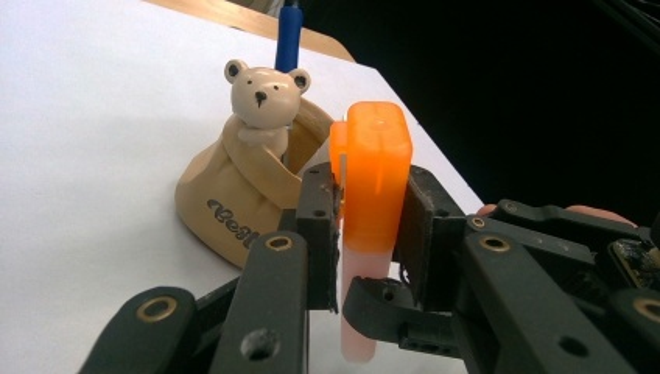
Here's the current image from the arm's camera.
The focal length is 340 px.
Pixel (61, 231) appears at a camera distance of 15 centimetres.
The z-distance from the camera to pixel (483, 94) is 105 centimetres.
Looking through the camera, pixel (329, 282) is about 9 centimetres away.
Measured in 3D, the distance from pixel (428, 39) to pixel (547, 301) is 124 centimetres.
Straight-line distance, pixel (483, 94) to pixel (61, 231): 112 centimetres.
